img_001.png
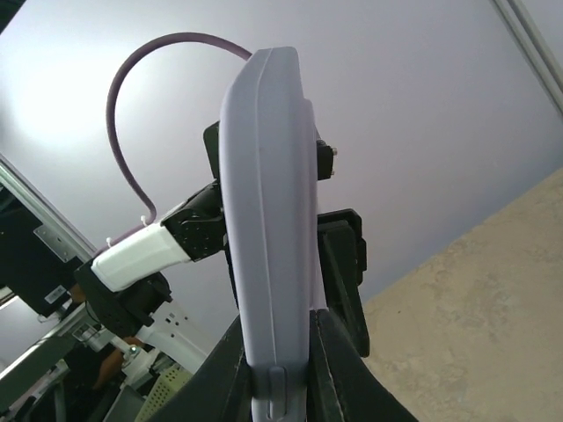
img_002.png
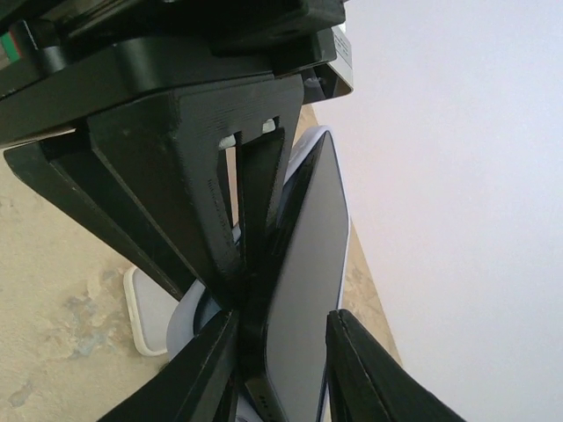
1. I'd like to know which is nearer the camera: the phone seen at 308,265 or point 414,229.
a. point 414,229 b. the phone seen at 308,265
b
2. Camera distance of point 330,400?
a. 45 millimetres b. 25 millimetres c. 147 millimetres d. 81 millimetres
d
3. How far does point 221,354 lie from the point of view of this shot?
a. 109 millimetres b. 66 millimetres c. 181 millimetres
b
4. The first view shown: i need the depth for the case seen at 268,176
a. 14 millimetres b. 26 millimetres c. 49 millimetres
c
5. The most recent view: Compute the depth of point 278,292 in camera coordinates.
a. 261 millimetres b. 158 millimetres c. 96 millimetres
c
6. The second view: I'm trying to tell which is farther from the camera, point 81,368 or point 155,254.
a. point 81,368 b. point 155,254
a
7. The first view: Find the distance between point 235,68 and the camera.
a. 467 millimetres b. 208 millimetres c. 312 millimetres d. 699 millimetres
d
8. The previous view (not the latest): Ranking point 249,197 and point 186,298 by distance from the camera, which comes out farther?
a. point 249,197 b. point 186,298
b
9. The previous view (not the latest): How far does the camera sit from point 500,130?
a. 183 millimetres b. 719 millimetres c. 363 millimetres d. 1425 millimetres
b
